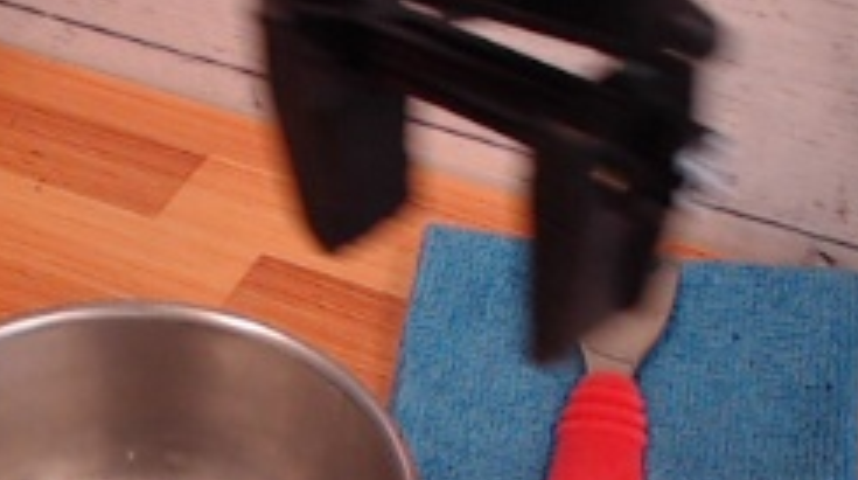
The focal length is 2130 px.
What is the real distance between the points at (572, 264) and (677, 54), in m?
0.042
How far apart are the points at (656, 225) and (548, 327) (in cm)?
2.6
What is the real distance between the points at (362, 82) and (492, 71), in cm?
4.8
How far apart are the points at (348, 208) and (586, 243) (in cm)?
7.2
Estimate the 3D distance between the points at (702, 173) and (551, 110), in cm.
2.8
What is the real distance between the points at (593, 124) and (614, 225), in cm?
2.0
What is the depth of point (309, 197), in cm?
40.9
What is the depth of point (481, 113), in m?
0.372
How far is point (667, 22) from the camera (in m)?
0.337
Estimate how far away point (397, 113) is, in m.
0.412
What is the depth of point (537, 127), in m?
0.350
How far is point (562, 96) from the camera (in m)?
0.357
